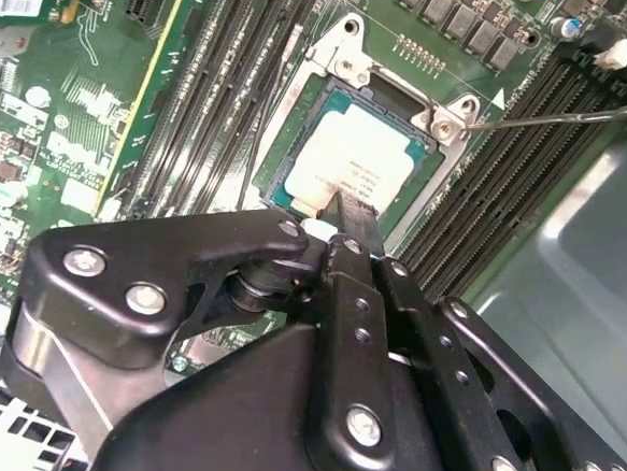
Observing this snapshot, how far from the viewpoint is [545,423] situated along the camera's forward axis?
9.1 cm

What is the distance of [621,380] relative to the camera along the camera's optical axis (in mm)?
134

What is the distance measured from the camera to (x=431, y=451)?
2.82 inches

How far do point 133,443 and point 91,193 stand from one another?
0.162 m

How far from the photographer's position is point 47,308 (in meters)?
0.064

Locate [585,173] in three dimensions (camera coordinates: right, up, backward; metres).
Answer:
(0.122, 0.028, -0.188)

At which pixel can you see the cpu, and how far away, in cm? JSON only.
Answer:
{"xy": [355, 155], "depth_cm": 17.4}

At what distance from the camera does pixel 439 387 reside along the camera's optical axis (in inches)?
3.13

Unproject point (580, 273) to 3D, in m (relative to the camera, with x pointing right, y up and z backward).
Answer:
(0.107, -0.015, -0.168)

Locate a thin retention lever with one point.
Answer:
[557,118]

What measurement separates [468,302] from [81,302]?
189 millimetres

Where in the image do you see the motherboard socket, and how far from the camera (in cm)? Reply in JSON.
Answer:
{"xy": [447, 124], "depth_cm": 17.0}

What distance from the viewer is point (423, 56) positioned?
165mm

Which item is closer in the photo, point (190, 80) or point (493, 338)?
point (493, 338)

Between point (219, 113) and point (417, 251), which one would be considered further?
point (417, 251)

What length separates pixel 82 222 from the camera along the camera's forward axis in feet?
0.634

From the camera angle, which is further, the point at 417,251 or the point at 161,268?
the point at 417,251

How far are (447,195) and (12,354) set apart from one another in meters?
0.166

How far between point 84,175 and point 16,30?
0.212 feet

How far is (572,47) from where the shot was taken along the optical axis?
157 mm
